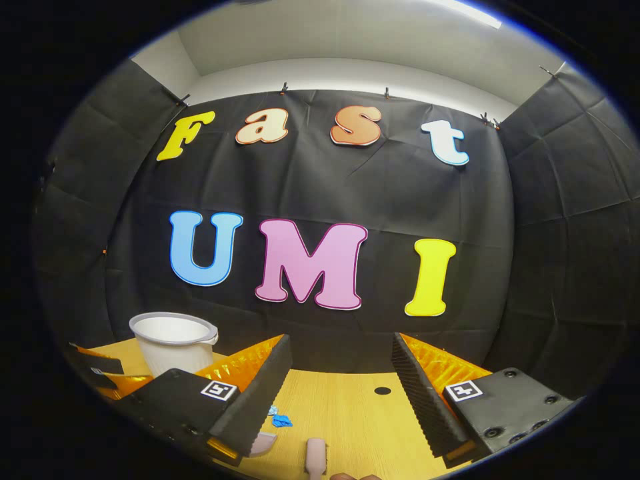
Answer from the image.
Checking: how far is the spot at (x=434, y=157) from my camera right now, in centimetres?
I'd estimate 66.6 cm.
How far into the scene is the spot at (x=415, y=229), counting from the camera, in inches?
24.7 in from the camera.
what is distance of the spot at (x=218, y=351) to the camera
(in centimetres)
I'd estimate 62.7 cm.
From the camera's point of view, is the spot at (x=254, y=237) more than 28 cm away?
yep
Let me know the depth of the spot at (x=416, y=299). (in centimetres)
It's about 59.6 cm away.
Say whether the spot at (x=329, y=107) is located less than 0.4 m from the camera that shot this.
nope
